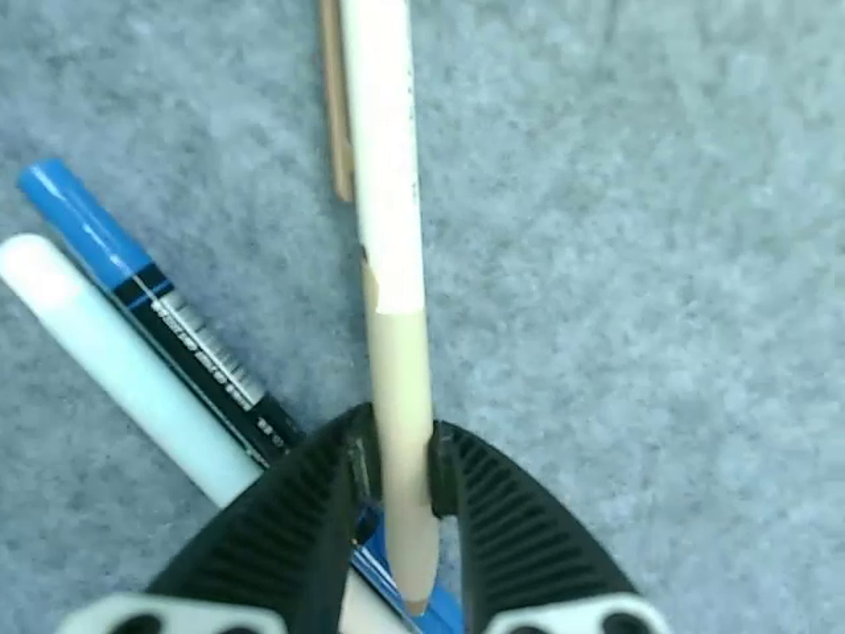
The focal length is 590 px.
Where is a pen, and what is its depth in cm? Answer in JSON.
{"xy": [115, 260], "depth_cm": 11.1}
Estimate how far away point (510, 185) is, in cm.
11.5
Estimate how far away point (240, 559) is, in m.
0.08
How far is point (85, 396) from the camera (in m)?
0.13
